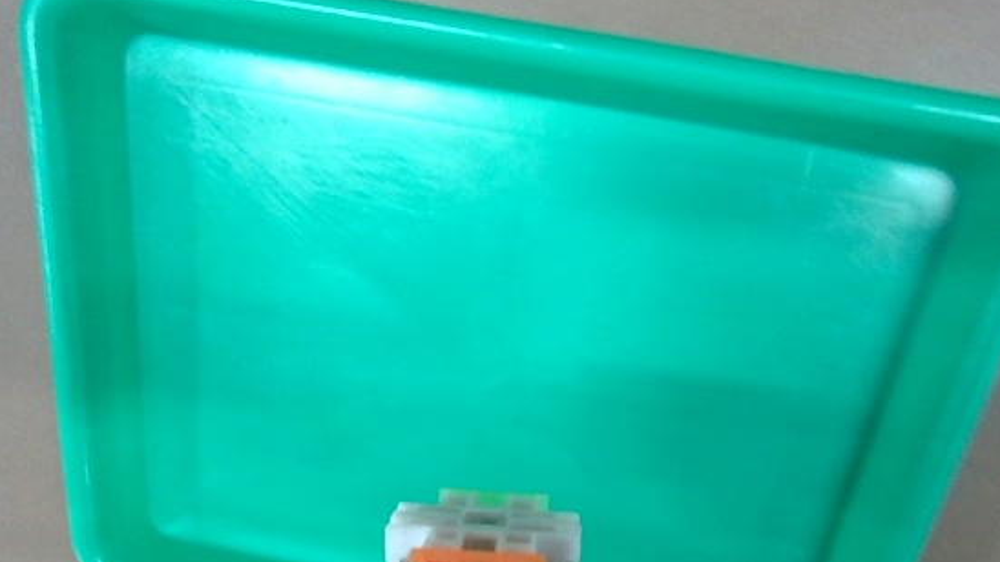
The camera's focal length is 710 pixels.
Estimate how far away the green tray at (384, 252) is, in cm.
25.0
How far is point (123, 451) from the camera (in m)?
0.30
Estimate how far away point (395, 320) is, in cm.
27.4
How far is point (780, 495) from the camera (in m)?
0.29
